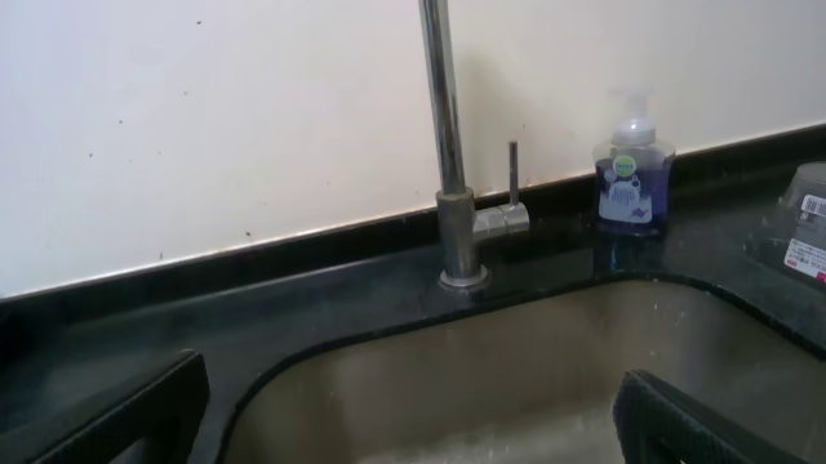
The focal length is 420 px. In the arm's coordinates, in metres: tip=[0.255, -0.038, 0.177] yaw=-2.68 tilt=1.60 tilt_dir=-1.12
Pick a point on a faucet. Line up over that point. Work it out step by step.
Faucet: at (445, 155)
Where the gripper would land: below the image
Gap right in the image ≈ 0.019 m
Gap up in the image ≈ 0.323 m
Image right, in the arm's axes = (cos(yaw), sin(yaw)) = (cos(-2.68), sin(-2.68)) = (-0.895, -0.445)
Image up, in the arm's axes = (-sin(yaw), cos(yaw)) = (0.445, -0.895)
Move = gap right · image right + gap up · image up = 0.019 · (-0.895, -0.445) + 0.323 · (0.445, -0.895) = (0.127, -0.298) m
Target = tip + move = (0.255, -0.038) + (0.127, -0.298) = (0.382, -0.336) m
Length of the move = √(0.127² + (-0.298)²) = 0.324 m
Lined up to begin with (within 0.02 m)? 0.324 ≥ 0.02, so no
